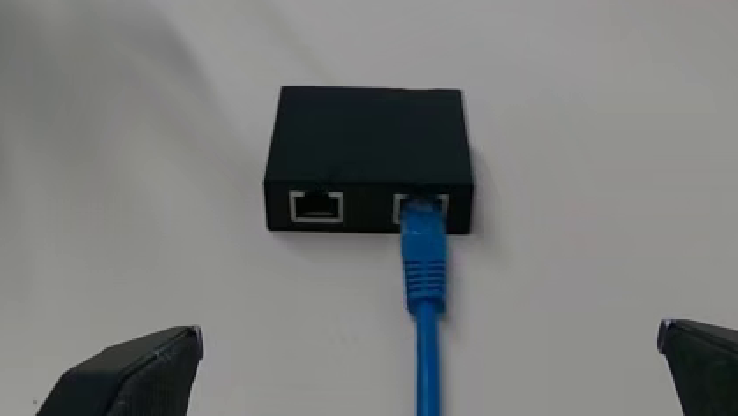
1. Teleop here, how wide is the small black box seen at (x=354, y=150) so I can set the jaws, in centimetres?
5.4 centimeters
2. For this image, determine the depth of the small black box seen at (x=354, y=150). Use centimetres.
18.9 centimeters
